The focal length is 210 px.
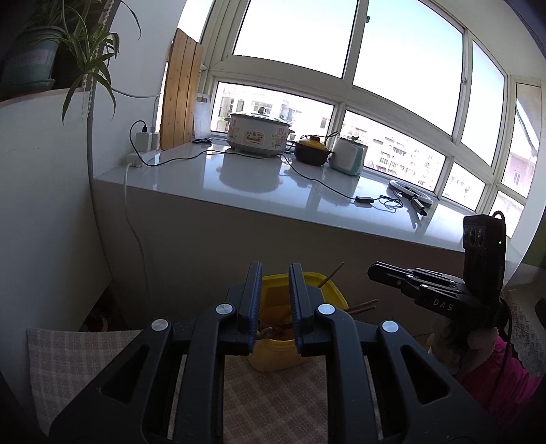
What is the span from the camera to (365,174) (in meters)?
1.079

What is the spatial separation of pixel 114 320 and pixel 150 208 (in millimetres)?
484

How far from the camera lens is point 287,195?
487mm

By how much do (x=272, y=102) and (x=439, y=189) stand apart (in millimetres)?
1260

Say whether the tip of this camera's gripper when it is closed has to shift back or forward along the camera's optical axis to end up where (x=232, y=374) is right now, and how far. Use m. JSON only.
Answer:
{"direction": "forward", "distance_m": 0.133}

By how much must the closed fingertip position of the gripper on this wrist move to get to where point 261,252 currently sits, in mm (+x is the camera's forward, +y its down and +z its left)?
(283, 37, 25)

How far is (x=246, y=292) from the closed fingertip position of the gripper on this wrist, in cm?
4.5

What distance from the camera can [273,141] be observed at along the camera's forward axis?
79.4 cm

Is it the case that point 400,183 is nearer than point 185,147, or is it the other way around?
point 185,147

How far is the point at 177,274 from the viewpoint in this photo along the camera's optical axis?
0.443m

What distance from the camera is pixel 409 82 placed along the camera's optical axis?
87.3cm

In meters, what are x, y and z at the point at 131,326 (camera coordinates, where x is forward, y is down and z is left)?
(0.573, 0.413, 0.533)

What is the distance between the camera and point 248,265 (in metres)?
0.428

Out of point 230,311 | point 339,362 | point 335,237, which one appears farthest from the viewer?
point 335,237

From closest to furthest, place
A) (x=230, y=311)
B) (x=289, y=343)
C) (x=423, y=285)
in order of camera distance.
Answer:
(x=230, y=311), (x=423, y=285), (x=289, y=343)

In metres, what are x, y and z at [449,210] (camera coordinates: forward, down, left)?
(0.951, -0.036, -1.065)

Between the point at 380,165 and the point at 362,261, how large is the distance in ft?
3.016

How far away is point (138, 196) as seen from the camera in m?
0.362

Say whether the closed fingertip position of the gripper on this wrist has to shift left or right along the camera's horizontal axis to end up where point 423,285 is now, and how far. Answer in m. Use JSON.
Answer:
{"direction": "right", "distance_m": 0.139}

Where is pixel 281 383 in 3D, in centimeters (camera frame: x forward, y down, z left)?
(26.3, 27.3, -1.2)

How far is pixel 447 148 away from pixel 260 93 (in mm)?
1271

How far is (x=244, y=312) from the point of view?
0.074 meters

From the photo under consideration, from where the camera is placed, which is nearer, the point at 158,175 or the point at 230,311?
the point at 230,311

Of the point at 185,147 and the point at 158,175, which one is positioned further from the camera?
the point at 185,147

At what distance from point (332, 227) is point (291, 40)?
3.317 ft

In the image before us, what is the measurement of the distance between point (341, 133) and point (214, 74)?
2.465ft

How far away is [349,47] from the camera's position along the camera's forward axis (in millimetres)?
797
